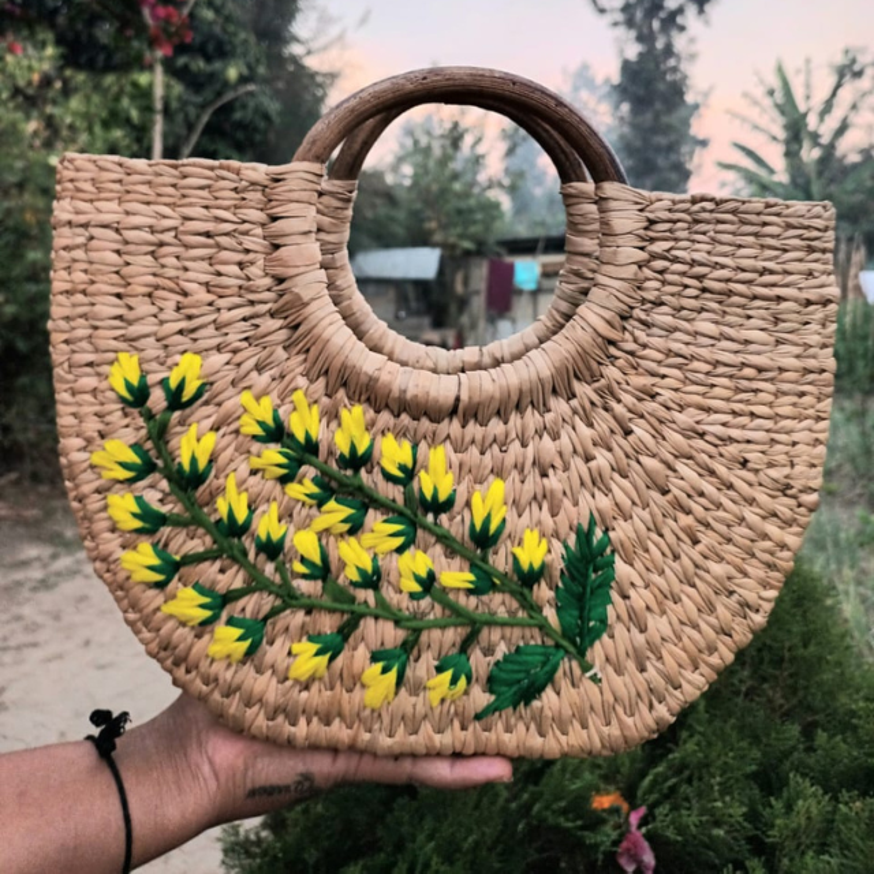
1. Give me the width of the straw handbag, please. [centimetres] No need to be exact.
About 37 centimetres, judging by the image.
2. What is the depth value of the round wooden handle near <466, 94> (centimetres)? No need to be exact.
It's roughly 61 centimetres from the lens.
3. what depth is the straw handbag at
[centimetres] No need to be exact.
Close to 61 centimetres.
